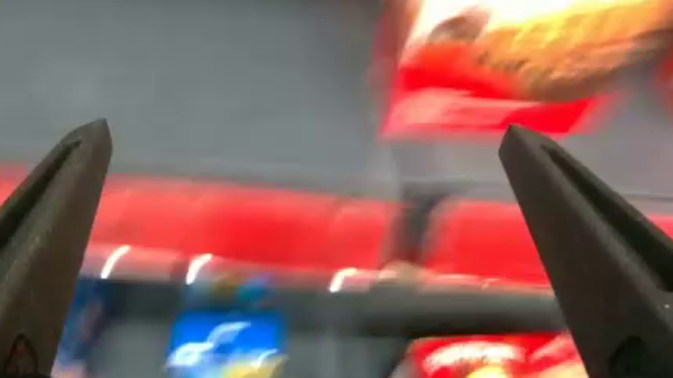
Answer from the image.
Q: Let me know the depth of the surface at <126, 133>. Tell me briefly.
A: 232 mm or so.
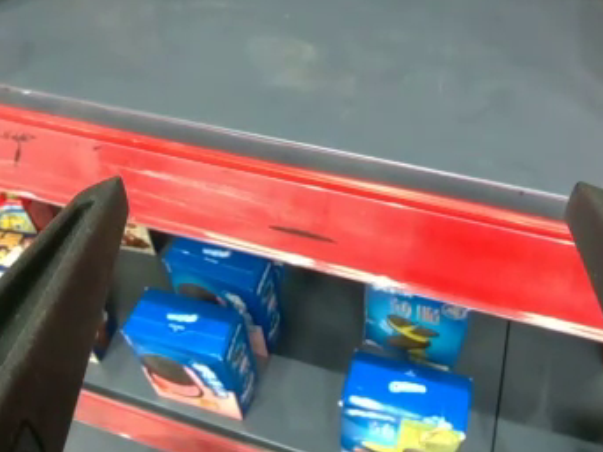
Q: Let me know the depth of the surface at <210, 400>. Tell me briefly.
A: 585 mm or so.
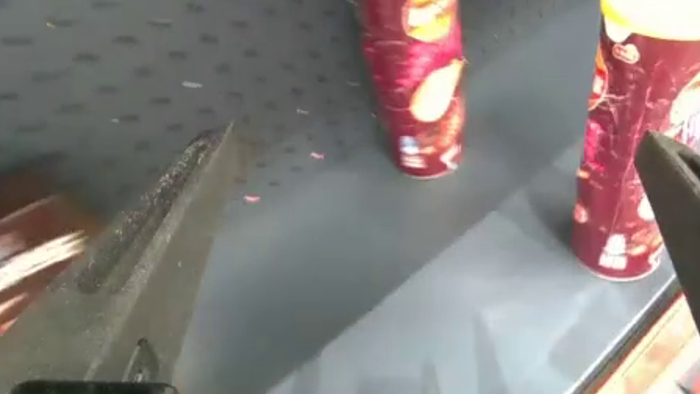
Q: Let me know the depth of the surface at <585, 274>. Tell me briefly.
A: 372 mm or so.
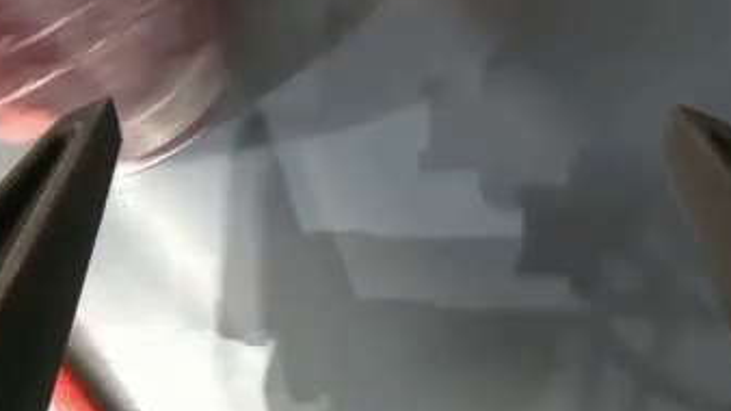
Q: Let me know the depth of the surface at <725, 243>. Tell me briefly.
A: 105 mm or so.
